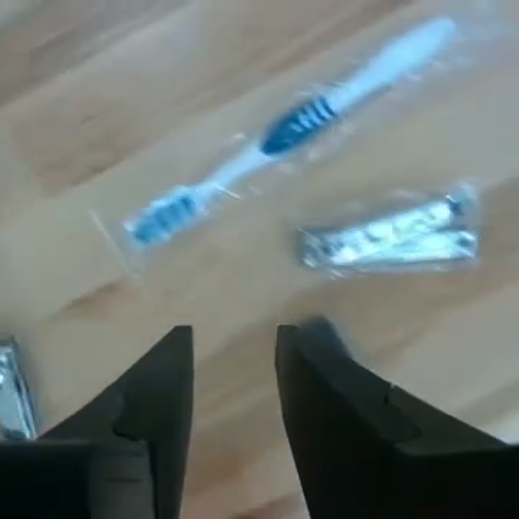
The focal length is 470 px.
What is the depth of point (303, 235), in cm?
20.9
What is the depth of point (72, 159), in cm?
20.5
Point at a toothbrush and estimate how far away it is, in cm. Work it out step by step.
Location: (178, 209)
Edges: (133, 240), (455, 24)
Size in pixels = √((455 - 133)² + (240 - 24)²) = 388 px
Real size ≈ 16.6 cm
Distance from the camera = focal length · real size / size in pixels = 470 · 16.6 / 388 = 20.1 cm
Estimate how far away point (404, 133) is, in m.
0.20
